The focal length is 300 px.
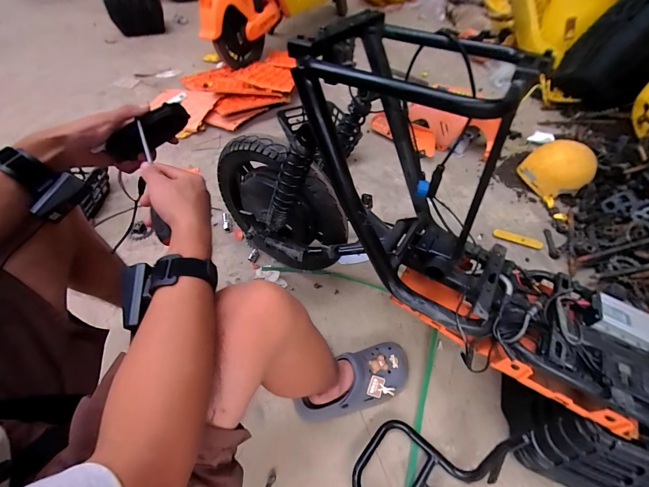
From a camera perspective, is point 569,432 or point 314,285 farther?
point 314,285

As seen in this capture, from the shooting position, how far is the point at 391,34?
1.567ft

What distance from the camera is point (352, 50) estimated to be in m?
0.46

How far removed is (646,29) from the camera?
1.20 metres

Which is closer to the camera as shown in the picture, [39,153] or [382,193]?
[39,153]

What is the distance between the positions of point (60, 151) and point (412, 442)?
800mm

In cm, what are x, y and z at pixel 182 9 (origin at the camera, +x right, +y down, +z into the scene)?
(-100.9, -166.4, 213.8)

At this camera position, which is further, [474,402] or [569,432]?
[474,402]

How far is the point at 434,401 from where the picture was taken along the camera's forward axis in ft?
2.22

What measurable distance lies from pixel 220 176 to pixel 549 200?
3.657 feet

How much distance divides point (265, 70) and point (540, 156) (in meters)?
1.27

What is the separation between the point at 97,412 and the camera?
270 mm

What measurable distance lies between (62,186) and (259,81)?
119.6 centimetres

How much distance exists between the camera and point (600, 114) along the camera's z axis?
1.32m

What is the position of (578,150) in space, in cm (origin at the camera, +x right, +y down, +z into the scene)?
(87.2, -31.9, 103.4)

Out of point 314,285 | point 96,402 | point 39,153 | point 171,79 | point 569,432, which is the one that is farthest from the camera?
point 171,79

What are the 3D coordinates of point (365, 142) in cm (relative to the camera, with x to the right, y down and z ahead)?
(17.6, -43.7, 129.6)

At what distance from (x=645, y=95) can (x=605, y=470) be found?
47.80 inches

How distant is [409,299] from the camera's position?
0.54 meters

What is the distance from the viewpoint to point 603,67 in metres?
1.29

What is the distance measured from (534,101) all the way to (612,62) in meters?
0.30

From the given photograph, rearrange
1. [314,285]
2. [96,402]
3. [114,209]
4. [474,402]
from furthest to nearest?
[114,209] → [314,285] → [474,402] → [96,402]

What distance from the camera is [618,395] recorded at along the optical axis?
427 millimetres
